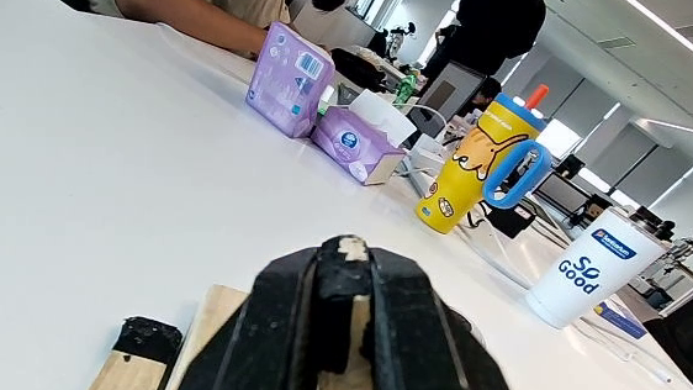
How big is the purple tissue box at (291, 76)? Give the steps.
Real size ~ 11.9 cm
Edge pixels: (273, 123), (306, 40)
Size in the image = sqrt((306 - 273)**2 + (123 - 40)**2) = 89 px
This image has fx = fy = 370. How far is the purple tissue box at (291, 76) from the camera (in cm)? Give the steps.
Distance from the camera = focal length * real size / size in the image = 370 * 11.9 / 89 = 49.5 cm
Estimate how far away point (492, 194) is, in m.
0.530
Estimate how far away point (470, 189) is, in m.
0.545
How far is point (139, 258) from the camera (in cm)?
22.3
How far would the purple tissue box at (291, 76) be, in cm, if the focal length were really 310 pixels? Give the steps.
Distance from the camera = focal length * real size / size in the image = 310 * 11.9 / 89 = 41.4 cm
